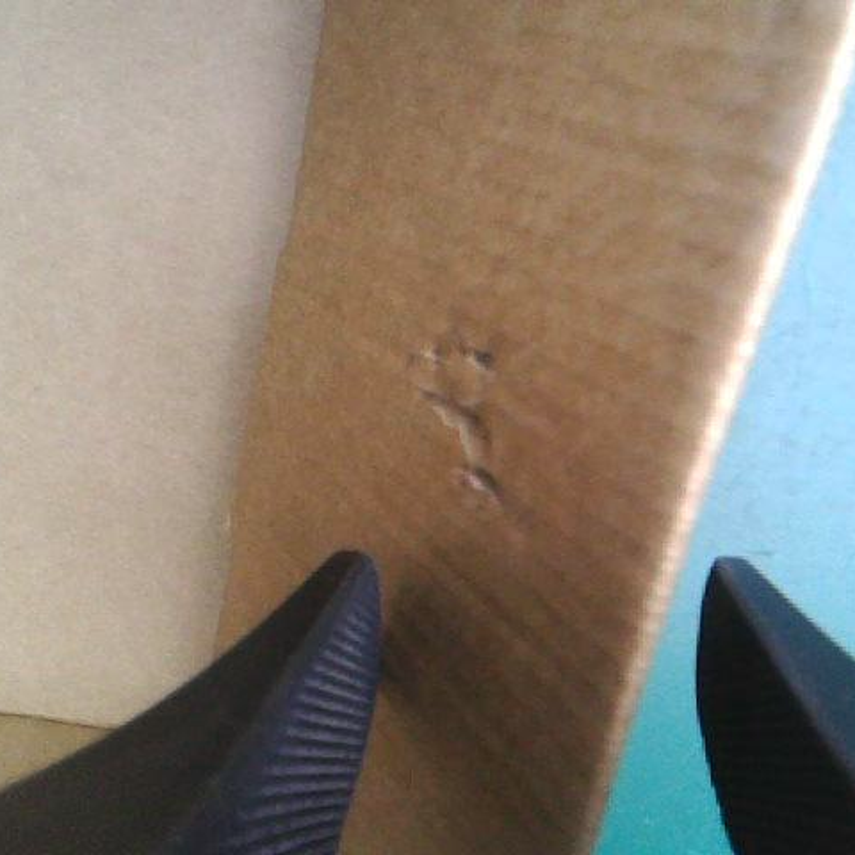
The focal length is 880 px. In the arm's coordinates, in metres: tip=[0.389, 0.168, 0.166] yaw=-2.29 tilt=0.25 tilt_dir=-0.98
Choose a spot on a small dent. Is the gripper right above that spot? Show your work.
Small dent: at (458, 410)
Spot straight below the gripper: (540, 617)
Error right in the picture ~ -0.011 m
Error up in the picture ~ 0.030 m
Picture right, in the arm's axes = (cos(yaw), sin(yaw)) = (cos(-2.29), sin(-2.29)) = (-0.659, -0.752)
Picture up, in the arm's axes = (-sin(yaw), cos(yaw)) = (0.752, -0.659)
Move = error right * picture right + error up * picture up = -0.011 * (-0.659, -0.752) + 0.030 * (0.752, -0.659) = (0.030, -0.011) m
Goal = tip + move = (0.389, 0.168) + (0.030, -0.011) = (0.419, 0.157) m
Length of the move = sqrt(0.030**2 + (-0.011)**2) = 0.032 m
Lined up (within 0.02 m)? 0.032 >= 0.02, so no
